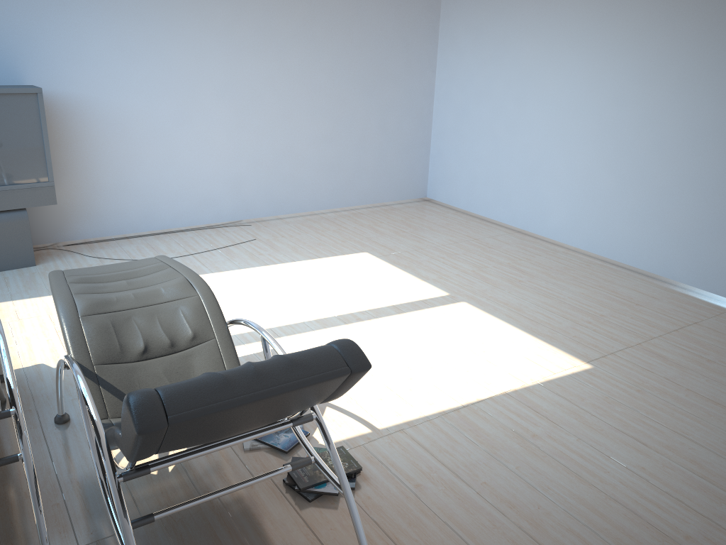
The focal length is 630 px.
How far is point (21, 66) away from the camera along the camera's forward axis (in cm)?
524

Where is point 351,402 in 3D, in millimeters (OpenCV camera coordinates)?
(-65, 722, 3489)

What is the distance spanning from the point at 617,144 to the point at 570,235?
1027mm

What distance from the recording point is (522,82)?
6.52 meters

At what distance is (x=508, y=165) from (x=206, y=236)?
331 cm

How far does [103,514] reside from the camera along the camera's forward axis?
261cm

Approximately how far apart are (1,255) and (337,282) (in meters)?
2.76

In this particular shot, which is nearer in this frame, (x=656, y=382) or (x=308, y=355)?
(x=308, y=355)

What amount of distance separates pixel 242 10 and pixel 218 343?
4260mm

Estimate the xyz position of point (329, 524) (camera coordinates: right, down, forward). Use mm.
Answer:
(-139, 1042, 2600)

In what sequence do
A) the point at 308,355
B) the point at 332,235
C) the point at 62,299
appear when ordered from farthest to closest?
the point at 332,235 > the point at 62,299 > the point at 308,355

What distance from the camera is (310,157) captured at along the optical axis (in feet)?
23.0

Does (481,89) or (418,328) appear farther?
(481,89)

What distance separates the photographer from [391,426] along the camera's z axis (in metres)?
3.29

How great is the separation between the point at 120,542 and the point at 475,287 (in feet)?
12.2

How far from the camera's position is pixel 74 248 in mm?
5807

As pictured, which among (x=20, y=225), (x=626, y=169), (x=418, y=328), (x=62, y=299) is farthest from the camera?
(x=626, y=169)

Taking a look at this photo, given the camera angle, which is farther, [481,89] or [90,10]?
[481,89]

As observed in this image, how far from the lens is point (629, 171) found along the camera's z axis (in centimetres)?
567

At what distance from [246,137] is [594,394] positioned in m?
4.38

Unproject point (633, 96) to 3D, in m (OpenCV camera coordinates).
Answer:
(2.38, -1.55, 5.52)

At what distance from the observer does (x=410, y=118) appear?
24.9 ft

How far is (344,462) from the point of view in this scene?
2.90 metres
